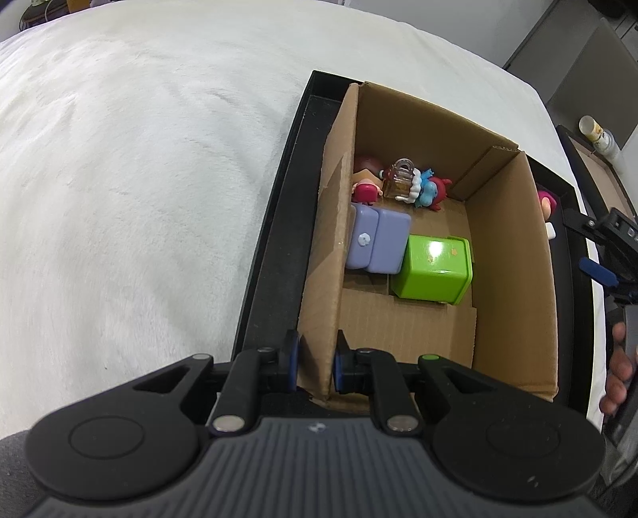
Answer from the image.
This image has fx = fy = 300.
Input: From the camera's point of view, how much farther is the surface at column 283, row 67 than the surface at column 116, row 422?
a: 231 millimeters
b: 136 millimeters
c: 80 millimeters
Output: a: 231 millimeters
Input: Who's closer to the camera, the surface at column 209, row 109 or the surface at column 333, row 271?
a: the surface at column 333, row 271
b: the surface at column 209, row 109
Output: a: the surface at column 333, row 271
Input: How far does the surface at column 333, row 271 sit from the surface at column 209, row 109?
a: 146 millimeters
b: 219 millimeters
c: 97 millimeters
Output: b: 219 millimeters
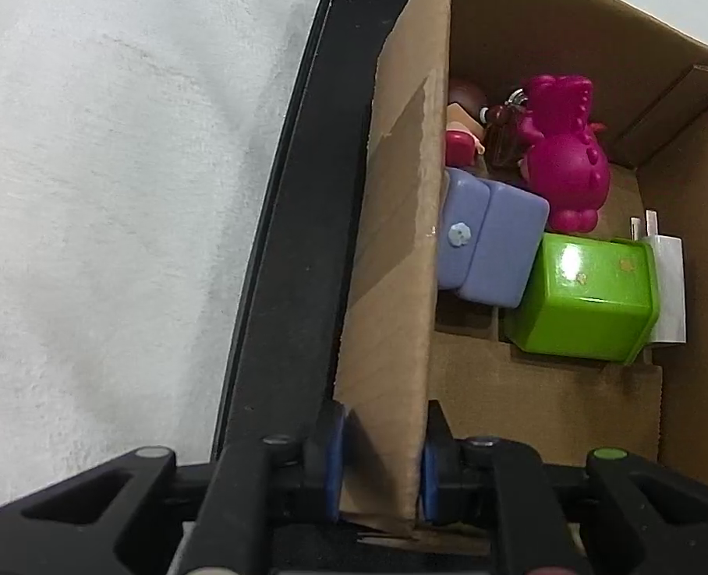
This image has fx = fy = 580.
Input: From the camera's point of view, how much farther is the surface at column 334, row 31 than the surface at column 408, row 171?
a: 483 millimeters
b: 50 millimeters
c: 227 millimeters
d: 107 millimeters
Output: d: 107 millimeters
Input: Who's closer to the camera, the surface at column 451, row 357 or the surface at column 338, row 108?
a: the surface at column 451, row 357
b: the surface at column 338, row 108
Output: a: the surface at column 451, row 357
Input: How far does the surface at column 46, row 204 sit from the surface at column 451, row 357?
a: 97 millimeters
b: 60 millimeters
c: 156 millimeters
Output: c: 156 millimeters
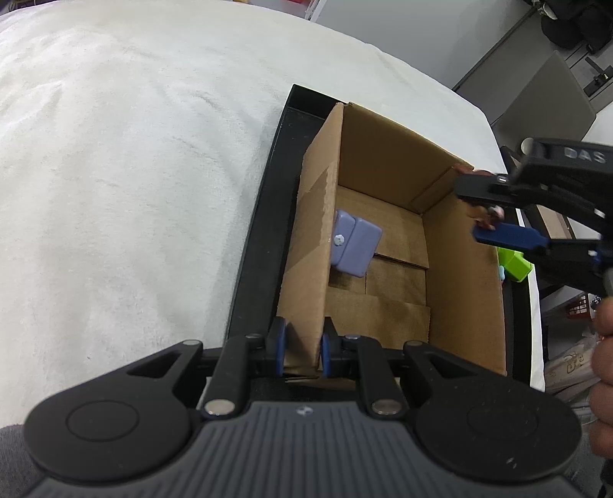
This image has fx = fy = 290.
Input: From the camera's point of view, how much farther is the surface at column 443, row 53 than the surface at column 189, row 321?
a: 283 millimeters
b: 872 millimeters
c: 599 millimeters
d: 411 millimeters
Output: b: 872 millimeters
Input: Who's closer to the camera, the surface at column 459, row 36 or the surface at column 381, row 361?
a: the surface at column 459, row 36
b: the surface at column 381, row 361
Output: b: the surface at column 381, row 361
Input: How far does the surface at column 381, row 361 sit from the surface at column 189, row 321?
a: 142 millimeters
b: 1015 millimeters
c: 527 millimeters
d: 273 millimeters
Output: a: 142 millimeters
